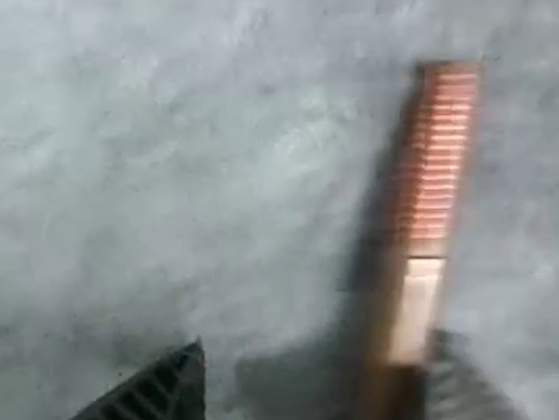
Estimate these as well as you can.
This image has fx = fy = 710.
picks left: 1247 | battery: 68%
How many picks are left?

1247 picks

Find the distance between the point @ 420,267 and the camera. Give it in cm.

It's about 10.8 cm away.

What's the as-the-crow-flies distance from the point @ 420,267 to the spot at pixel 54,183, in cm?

5.8 cm

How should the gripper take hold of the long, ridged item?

Gently, across its narrow sides.

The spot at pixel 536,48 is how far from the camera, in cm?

Somewhere near 10.5 cm.

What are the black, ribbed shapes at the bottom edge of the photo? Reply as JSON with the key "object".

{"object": "gripper fingers"}

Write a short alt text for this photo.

A blurry close-up of a long, ridged object near a robot gripper, against a mottled grey surface.

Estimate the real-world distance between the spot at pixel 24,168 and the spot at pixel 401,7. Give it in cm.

Roughly 6.2 cm in a straight line.

